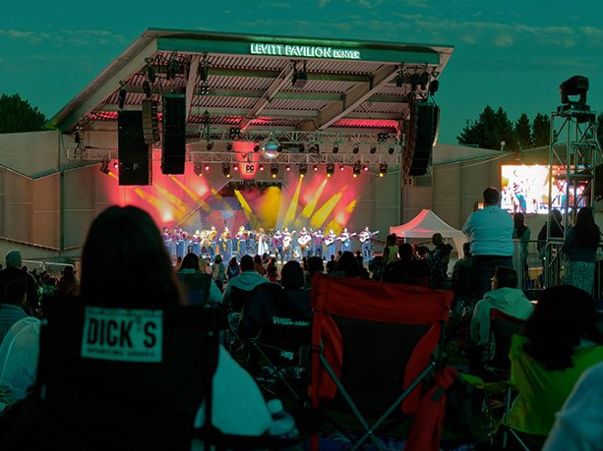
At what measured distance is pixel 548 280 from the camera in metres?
11.0

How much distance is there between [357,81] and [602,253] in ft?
28.2

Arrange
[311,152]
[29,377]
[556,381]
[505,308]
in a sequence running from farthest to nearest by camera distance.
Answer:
[311,152] → [505,308] → [29,377] → [556,381]

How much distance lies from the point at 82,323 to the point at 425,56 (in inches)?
608

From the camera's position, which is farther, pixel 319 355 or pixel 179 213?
pixel 179 213

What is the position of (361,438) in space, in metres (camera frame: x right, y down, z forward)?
(0.25, 0.88, 3.32)

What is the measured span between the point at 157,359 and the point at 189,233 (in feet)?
74.4

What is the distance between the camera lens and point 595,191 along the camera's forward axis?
1268 cm

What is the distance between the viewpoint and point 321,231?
25.0 m

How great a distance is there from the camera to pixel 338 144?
21.3 m

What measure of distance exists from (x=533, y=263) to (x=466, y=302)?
1567 centimetres

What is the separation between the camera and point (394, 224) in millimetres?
25780

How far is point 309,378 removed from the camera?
11.8ft

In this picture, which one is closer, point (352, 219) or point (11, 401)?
point (11, 401)

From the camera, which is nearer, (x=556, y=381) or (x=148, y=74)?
(x=556, y=381)

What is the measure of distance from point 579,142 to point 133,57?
9.54 meters

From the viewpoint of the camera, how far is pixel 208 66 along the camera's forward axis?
16268mm

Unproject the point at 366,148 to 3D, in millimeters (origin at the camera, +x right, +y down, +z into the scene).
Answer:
(1967, -2333, 24319)

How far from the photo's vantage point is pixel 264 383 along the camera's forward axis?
5772mm

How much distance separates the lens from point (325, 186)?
25207 millimetres

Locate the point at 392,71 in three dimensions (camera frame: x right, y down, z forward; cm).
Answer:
(197, -333, 1724)

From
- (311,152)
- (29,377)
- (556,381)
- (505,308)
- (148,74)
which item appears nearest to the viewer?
(556,381)

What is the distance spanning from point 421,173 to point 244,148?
8532 millimetres
